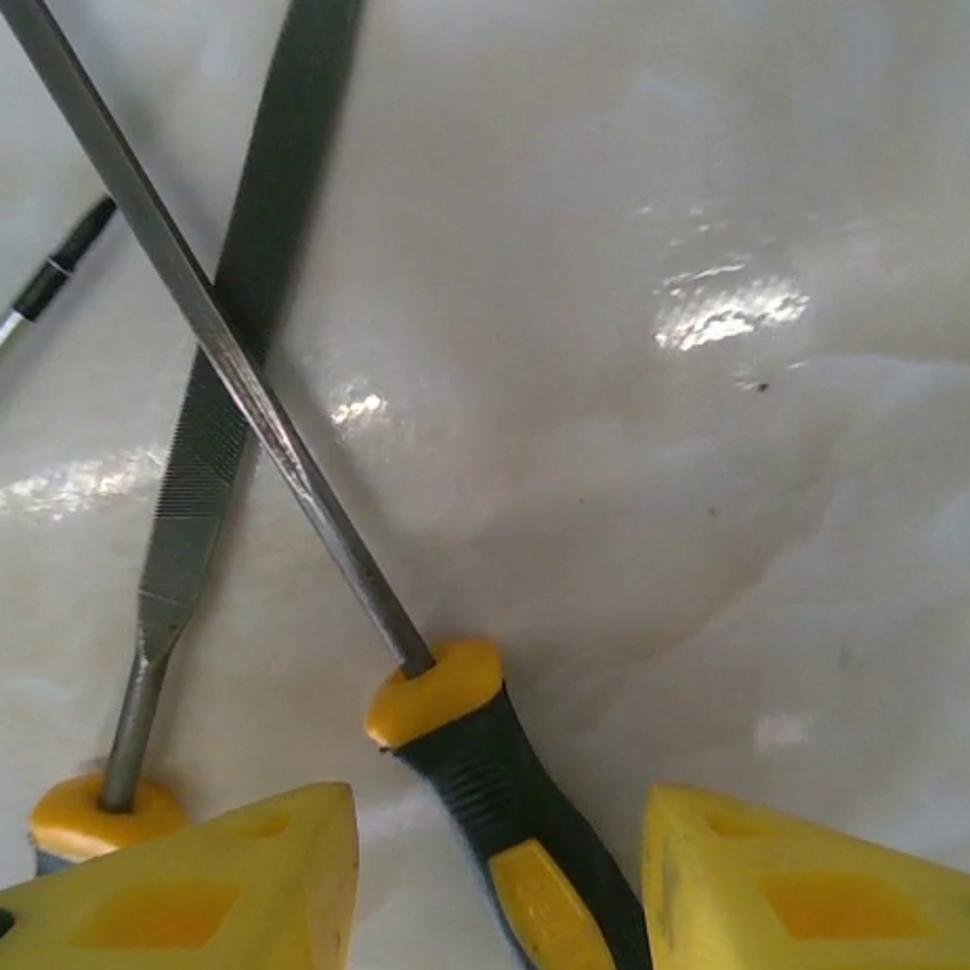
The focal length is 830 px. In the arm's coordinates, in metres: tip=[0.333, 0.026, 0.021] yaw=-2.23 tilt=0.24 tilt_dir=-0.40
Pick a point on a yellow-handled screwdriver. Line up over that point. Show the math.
Yellow-handled screwdriver: pixel (570, 912)
Going straight down, the gripper lands at: (501, 803)
Error right in the picture: about 0.009 m
Error up in the picture: about -0.011 m
Picture right, in the arm's axes = (cos(yaw), sin(yaw)) = (cos(-2.23), sin(-2.23)) = (-0.612, -0.790)
Picture up, in the arm's axes = (-sin(yaw), cos(yaw)) = (0.790, -0.612)
Move = error right * picture right + error up * picture up = 0.009 * (-0.612, -0.790) + (-0.011) * (0.790, -0.612) = (-0.014, 0.000) m
Goal = tip + move = (0.333, 0.026) + (-0.014, 0.000) = (0.319, 0.026) m
Length of the move = sqrt((-0.014)^2 + 0.000^2) = 0.014 m
Lined up before moving (within 0.02 m)? 0.014 < 0.02, so yes
